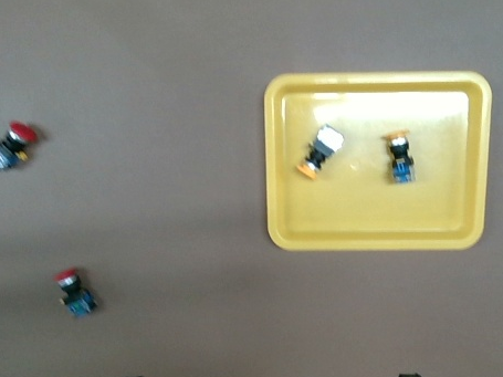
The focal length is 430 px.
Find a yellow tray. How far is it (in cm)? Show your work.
Location: (354, 208)
Edge pixels: (266, 162), (486, 160)
Size in pixels = √((486 - 266)² + (162 - 160)²) = 220 px
Actual size ≈ 33.4 cm
Distance = focal length × actual size / size in pixels = 430 × 33.4 / 220 = 65.3 cm
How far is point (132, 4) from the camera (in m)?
0.643
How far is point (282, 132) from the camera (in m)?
0.663
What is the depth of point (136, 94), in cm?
66.8
